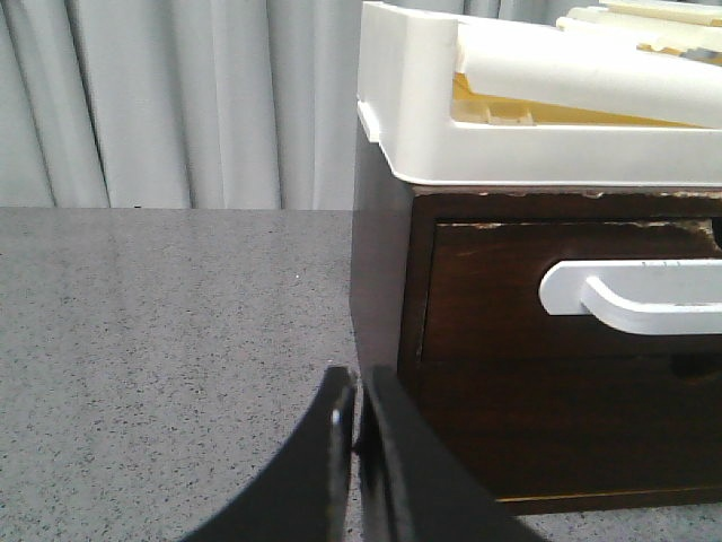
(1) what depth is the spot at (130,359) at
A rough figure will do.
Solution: roughly 470mm
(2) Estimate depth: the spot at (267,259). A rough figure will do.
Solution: roughly 647mm
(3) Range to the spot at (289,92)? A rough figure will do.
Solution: roughly 726mm
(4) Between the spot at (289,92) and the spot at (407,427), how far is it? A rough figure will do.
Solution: roughly 686mm
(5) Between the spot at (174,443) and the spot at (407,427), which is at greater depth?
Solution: the spot at (174,443)
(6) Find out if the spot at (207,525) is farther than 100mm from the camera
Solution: no
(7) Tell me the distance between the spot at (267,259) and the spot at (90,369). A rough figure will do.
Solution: roughly 237mm
